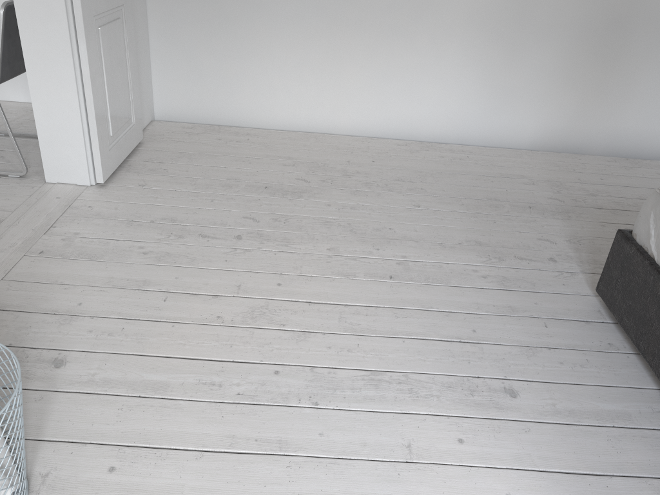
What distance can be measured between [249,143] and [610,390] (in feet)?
7.99

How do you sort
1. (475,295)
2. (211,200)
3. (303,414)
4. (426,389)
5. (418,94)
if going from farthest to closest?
(418,94)
(211,200)
(475,295)
(426,389)
(303,414)

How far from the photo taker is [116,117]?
2.90 metres

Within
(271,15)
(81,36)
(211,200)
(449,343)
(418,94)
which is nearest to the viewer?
(449,343)

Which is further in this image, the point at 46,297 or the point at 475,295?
the point at 475,295

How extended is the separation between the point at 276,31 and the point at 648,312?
263 cm

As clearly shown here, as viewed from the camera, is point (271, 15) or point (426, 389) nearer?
point (426, 389)

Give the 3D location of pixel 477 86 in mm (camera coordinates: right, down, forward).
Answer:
(946, -1024, 3670)

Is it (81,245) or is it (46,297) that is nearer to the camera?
(46,297)

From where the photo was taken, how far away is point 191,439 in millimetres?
1514

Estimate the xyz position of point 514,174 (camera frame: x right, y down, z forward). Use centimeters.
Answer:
(110, -42, 340)

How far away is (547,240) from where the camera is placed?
2.69 meters

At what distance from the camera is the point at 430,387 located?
1.76 meters

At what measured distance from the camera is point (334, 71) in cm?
363

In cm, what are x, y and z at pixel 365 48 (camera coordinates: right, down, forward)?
(22, -123, 356)

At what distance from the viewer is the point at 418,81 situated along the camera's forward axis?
366cm

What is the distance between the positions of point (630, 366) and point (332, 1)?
102 inches

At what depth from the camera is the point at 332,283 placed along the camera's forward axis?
7.28 ft

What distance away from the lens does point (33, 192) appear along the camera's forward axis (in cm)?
269

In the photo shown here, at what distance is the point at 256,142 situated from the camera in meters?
3.52

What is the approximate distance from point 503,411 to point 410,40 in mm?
2544

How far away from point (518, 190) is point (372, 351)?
1.72 metres

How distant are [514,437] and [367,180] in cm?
180
